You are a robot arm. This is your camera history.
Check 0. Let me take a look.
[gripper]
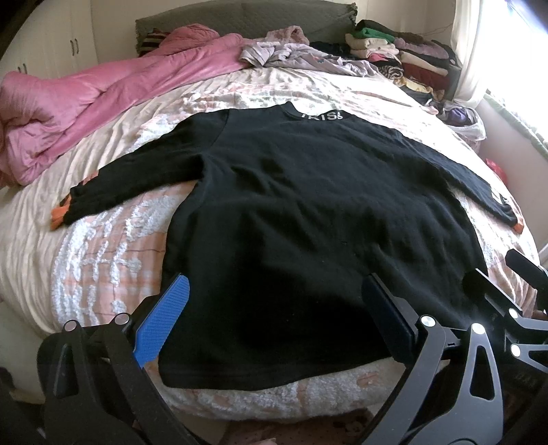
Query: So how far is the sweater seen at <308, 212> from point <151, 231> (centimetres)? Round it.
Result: 18
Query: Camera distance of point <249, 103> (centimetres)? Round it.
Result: 46
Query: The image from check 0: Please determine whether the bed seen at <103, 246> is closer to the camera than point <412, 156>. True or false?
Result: true
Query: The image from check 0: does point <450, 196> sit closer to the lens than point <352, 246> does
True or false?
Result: false
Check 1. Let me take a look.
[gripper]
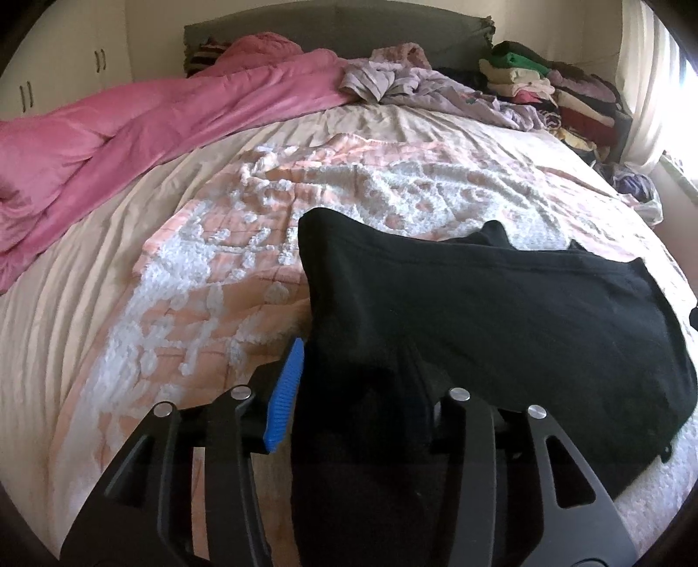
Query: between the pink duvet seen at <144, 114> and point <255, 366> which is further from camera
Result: pink duvet seen at <144, 114>
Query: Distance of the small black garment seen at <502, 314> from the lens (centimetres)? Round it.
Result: 15
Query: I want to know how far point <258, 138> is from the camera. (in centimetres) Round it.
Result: 46
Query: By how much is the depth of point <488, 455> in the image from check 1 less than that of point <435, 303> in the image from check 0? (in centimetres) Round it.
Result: 12
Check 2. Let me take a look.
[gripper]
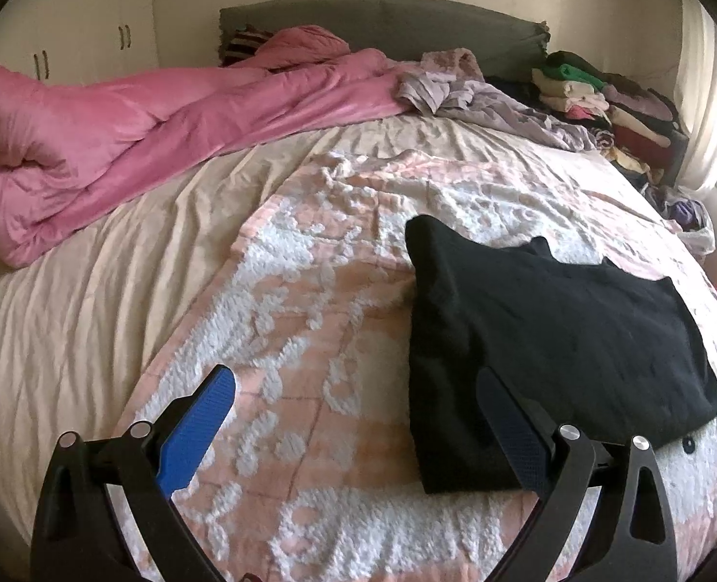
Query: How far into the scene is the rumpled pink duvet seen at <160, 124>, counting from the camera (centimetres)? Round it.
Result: 48
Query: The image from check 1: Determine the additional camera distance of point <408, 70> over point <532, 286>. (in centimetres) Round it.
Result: 51
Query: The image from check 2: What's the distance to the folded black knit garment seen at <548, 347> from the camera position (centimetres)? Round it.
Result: 19
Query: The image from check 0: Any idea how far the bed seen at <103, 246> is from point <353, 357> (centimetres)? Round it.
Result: 30
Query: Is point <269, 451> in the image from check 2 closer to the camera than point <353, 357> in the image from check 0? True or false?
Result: false
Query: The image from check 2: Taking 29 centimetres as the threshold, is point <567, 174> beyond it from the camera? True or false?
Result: true
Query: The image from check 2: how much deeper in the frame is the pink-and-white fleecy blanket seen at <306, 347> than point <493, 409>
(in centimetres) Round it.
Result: 13
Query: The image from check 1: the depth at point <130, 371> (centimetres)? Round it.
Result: 14
